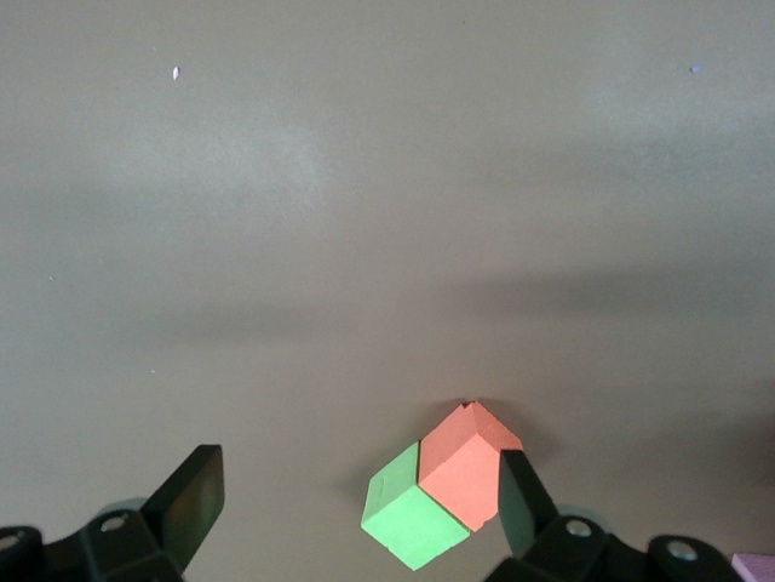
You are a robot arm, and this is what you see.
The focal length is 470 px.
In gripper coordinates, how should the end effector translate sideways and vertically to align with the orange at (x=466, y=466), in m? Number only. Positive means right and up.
[+0.065, -0.076]
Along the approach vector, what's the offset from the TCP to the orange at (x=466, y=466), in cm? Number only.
16.9
